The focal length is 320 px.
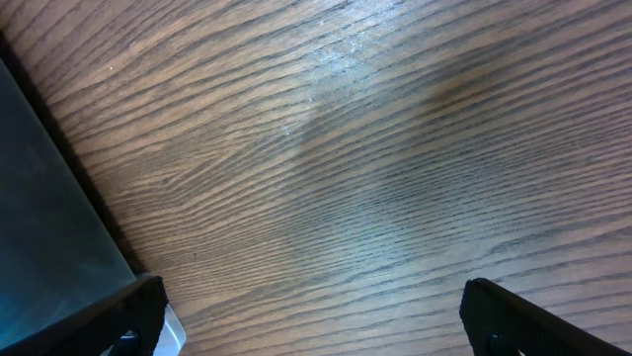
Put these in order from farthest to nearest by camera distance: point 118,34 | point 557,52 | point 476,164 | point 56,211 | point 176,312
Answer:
point 176,312 > point 56,211 > point 118,34 > point 476,164 > point 557,52

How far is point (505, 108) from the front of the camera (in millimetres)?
140

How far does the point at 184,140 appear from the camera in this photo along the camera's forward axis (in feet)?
0.614

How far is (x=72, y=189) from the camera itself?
213 millimetres

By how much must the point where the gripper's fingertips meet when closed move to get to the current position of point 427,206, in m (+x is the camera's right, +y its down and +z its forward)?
(0.059, -0.020, 0.071)

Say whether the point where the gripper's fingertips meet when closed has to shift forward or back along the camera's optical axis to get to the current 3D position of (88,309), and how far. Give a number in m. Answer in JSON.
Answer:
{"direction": "back", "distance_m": 0.024}

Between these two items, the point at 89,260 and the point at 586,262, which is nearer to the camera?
the point at 586,262

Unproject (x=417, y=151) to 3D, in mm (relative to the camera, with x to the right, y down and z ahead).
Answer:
(51, -12, 157)

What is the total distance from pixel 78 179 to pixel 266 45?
168 millimetres

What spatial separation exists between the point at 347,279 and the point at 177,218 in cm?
11.7

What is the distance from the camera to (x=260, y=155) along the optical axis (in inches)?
7.03

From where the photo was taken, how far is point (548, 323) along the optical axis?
6.4cm

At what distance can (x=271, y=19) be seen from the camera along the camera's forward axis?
15.0 cm

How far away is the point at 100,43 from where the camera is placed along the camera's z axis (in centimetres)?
17.7

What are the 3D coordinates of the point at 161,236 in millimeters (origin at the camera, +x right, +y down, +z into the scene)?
(-105, 42, 221)

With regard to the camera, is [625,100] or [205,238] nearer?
[625,100]

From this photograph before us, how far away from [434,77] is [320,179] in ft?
0.247

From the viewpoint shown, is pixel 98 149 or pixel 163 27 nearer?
pixel 163 27

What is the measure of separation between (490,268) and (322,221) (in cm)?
9.3

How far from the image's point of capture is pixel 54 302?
0.184 meters

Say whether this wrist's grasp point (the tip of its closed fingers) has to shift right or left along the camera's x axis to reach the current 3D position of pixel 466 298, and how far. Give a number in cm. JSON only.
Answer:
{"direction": "right", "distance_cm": 4.5}

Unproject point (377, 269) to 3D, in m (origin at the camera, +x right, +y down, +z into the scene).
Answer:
(0.038, 0.054, 0.187)

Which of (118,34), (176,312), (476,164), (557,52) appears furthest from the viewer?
(176,312)

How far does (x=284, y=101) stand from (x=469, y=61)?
87 mm

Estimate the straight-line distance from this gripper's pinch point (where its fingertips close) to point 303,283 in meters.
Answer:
0.115

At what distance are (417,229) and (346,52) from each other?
9.8 cm

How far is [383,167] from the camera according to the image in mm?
164
